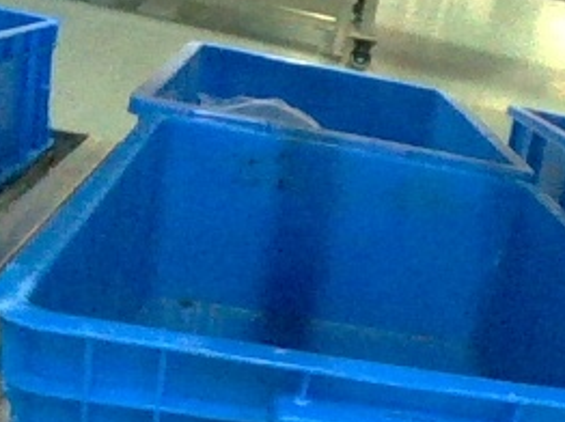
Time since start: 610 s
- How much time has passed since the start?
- 610 seconds
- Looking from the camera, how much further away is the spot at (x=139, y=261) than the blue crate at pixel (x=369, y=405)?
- 33.9 cm
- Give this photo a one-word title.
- Crates
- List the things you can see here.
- Blue plastic crates, some clear filmy material, a caster wheel and a pale floor.
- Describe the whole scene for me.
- A large, empty-looking blue plastic crate fills the front of the view, with another blue crate just behind it holding some clear, filmy material. Parts of more blue crates show at the left and right edges. Behind them is a pale floor with a caster wheel on some kind of frame near the top.
